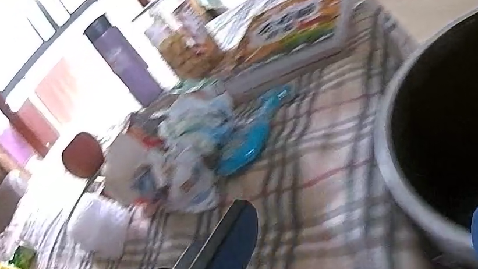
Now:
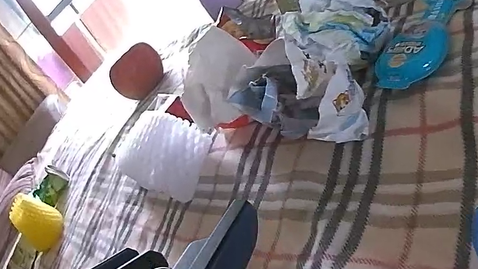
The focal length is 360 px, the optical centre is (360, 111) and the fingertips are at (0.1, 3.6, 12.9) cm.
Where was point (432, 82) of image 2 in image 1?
[252, 166]
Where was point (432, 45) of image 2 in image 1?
[253, 138]
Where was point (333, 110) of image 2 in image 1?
[181, 193]
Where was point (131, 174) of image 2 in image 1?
[82, 241]
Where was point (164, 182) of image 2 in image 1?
[101, 245]
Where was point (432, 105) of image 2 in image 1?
[249, 183]
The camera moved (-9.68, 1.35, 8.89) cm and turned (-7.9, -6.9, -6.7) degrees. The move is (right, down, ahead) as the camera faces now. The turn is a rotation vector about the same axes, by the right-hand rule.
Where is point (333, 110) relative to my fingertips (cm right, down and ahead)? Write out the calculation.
In image 1: (181, 193)
Lens distortion: too large to triangulate
Depth: about 17.5 cm
Right of the camera = (x - centre x) * depth / focal length = (333 - 360) * 17.5 / 360 = -1.3 cm
Down from the camera = (y - centre y) * depth / focal length = (110 - 111) * 17.5 / 360 = 0.0 cm
Offset = (right, down, depth) - fingertips = (-1.3, 0.0, 17.5) - (0.1, 3.6, 12.9) = (-1.4, -3.6, 4.6) cm
If I closed now, would that point be between the fingertips? no
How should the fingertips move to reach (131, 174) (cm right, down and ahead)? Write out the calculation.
In image 1: (82, 241)
Lens distortion: too large to triangulate
Depth: about 22.5 cm
Right of the camera: about -17.1 cm
Down from the camera: about 4.8 cm
Offset = (right, down, depth) - fingertips = (-17.1, 4.8, 22.5) - (0.1, 3.6, 12.9) = (-17.2, 1.2, 9.6) cm
If I closed now, would that point be between the fingertips? no
